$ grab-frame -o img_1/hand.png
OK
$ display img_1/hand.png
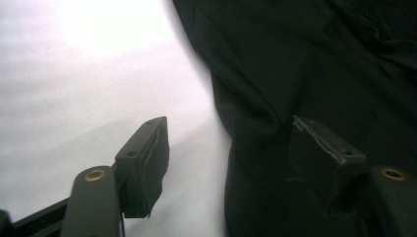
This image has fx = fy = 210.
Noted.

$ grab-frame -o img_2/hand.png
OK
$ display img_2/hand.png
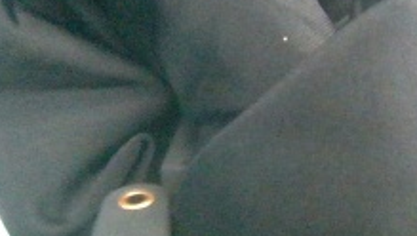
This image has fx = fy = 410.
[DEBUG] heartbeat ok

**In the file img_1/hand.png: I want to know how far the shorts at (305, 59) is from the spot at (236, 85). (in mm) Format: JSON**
{"value_mm": 72}

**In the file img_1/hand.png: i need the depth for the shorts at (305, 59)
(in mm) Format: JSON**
{"value_mm": 174}

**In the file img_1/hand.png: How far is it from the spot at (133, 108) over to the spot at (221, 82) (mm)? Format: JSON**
{"value_mm": 62}

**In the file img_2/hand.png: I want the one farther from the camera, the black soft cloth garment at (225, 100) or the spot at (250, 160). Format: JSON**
{"value": "black soft cloth garment at (225, 100)"}

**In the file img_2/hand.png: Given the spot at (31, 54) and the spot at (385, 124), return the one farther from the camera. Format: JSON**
{"value": "spot at (31, 54)"}

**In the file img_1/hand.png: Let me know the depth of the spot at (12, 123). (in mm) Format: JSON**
{"value_mm": 113}

